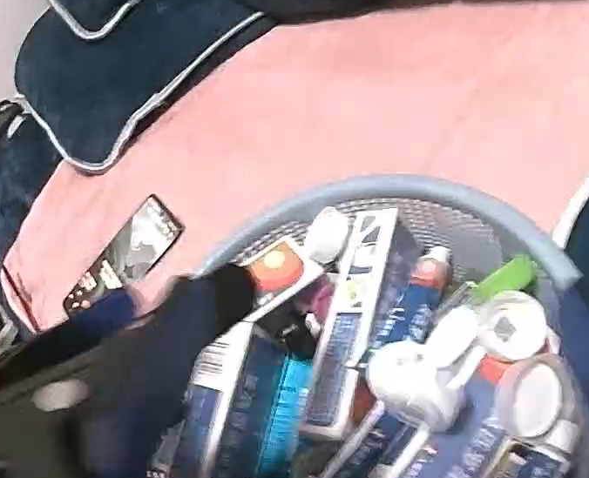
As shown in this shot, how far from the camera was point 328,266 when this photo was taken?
30.0 centimetres

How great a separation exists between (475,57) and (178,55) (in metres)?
0.361

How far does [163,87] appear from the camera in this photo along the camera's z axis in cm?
59.9

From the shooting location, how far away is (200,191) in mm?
505

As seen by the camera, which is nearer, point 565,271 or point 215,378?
point 565,271

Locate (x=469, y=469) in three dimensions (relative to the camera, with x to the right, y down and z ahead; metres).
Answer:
(0.066, 0.096, 0.195)

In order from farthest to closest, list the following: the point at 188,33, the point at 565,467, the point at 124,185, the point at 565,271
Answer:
the point at 188,33
the point at 124,185
the point at 565,271
the point at 565,467

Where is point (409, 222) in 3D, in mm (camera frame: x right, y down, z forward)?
(62, -9, 286)

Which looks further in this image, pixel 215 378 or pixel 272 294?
pixel 272 294

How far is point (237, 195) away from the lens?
478mm

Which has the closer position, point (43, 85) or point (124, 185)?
point (124, 185)

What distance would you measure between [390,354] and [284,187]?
24.7 cm

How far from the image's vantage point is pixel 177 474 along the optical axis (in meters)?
0.229

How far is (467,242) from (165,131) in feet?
1.357

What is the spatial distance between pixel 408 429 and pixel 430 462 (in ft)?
0.059

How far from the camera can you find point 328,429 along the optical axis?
226 millimetres

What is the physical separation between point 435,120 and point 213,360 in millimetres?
261

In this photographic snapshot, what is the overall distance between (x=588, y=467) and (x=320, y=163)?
1.075ft

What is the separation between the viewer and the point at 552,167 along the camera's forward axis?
32.1cm

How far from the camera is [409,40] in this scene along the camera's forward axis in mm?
491

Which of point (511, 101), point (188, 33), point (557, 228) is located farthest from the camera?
point (188, 33)

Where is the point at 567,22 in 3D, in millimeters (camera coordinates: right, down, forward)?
(237, -186, 396)

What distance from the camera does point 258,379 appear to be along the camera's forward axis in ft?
0.830
